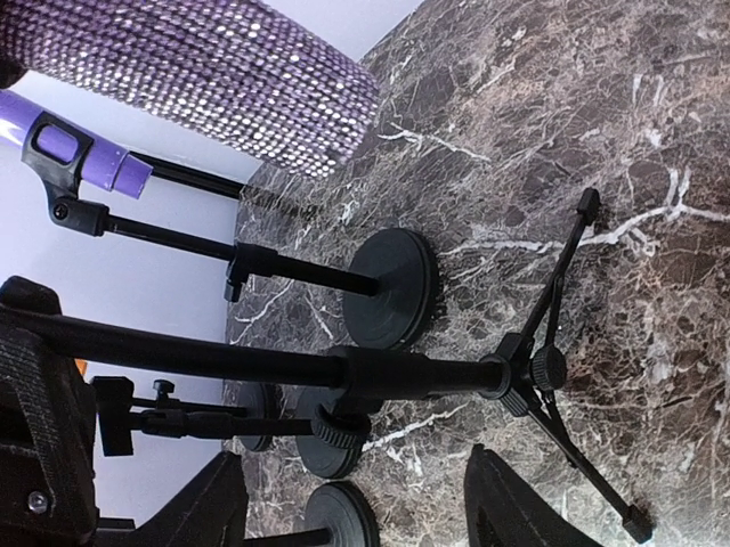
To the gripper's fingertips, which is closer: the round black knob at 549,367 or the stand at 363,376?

the stand

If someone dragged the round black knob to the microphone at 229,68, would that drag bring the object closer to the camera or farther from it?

closer

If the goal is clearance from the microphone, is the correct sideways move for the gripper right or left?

right

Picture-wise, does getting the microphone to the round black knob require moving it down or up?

down

